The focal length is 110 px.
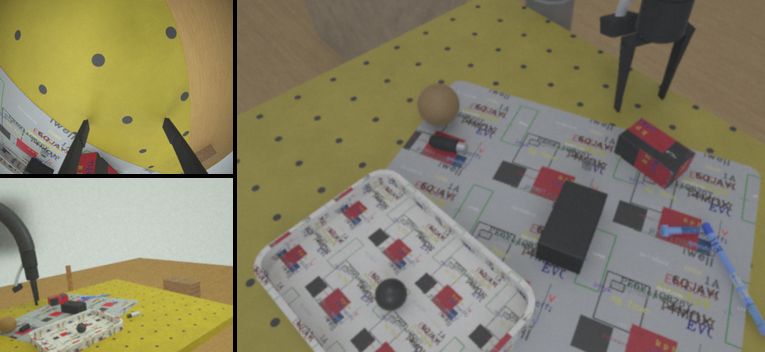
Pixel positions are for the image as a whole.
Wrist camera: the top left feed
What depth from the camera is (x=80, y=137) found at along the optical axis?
2.76 inches

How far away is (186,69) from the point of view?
79 mm

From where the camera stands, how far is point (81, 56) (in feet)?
0.24

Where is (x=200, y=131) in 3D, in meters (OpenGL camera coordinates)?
(1.215, -0.649, -1.200)

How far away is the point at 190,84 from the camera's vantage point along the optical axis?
2.991 ft

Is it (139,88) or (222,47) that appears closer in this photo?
(139,88)

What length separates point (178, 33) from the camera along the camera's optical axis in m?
0.07

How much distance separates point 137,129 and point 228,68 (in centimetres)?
153.9

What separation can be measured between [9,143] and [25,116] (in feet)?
0.48

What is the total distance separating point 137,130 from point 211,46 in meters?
1.21

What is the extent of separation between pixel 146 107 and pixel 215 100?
155.1 cm

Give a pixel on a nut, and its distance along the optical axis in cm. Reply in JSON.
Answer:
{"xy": [45, 153], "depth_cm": 11.8}

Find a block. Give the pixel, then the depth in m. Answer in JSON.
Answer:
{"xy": [37, 168], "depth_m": 0.127}

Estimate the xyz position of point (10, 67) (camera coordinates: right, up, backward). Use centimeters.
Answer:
(-10.7, 2.0, -7.4)

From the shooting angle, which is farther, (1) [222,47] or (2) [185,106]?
(1) [222,47]

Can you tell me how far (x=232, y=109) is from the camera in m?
1.10

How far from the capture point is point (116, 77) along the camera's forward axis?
0.267ft

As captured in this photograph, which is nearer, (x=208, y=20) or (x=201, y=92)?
(x=208, y=20)

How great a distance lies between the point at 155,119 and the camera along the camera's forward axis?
9.8 cm
